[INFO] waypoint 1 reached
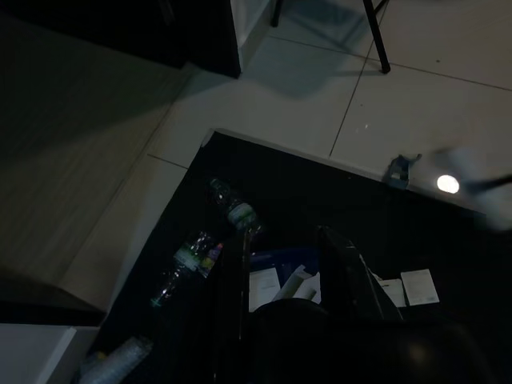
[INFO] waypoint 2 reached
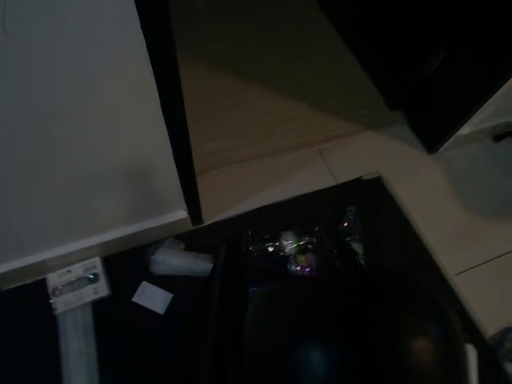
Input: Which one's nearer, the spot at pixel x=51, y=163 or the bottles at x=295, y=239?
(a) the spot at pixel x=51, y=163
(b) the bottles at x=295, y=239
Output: (a) the spot at pixel x=51, y=163
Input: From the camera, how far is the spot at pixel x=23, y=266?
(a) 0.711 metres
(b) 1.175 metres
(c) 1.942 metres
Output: (a) 0.711 metres
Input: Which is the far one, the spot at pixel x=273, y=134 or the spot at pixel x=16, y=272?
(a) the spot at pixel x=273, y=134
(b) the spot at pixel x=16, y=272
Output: (a) the spot at pixel x=273, y=134
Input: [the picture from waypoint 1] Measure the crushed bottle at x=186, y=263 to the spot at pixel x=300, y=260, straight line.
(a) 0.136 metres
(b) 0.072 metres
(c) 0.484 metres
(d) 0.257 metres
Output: (d) 0.257 metres
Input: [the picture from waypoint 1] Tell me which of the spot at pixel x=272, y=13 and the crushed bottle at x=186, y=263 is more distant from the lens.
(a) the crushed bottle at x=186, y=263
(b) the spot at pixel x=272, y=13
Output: (b) the spot at pixel x=272, y=13
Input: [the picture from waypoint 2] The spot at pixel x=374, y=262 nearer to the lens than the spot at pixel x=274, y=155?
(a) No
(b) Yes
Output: (b) Yes
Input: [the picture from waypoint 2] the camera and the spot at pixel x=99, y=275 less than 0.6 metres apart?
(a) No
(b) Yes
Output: (a) No
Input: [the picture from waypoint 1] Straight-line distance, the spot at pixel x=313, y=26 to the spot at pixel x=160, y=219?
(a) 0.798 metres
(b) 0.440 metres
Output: (a) 0.798 metres
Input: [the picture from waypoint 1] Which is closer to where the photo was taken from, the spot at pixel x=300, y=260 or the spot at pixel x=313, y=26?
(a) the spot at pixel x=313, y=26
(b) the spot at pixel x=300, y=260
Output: (b) the spot at pixel x=300, y=260
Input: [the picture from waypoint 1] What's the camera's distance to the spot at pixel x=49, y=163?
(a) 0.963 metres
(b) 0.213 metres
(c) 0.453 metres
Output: (a) 0.963 metres
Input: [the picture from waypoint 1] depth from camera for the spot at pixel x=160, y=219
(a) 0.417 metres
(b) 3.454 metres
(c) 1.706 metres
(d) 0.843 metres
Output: (d) 0.843 metres
